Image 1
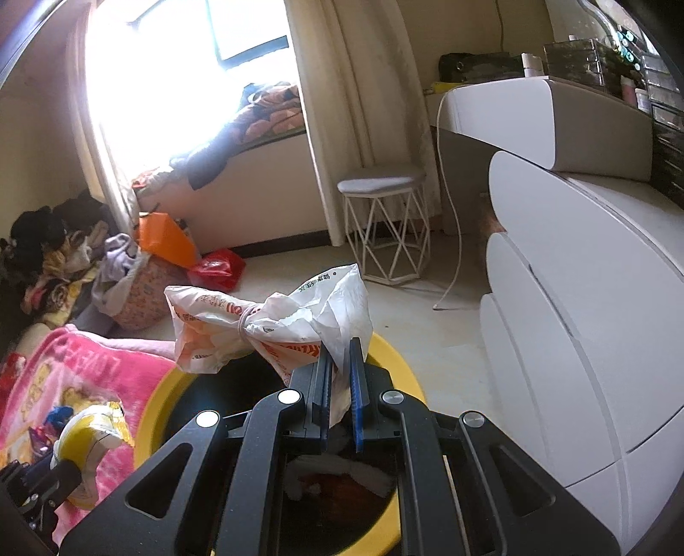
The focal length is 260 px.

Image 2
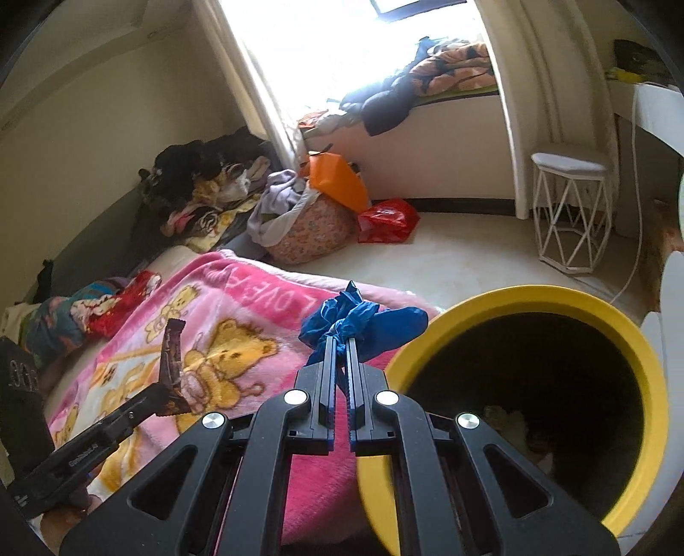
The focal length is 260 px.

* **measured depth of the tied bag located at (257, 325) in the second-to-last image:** 14cm
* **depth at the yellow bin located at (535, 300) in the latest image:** 20cm
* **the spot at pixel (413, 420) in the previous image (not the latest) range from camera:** 7cm
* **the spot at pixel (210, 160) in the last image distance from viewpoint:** 145cm
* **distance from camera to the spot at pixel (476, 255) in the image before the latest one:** 109cm
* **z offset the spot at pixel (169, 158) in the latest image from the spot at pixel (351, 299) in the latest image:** 126cm
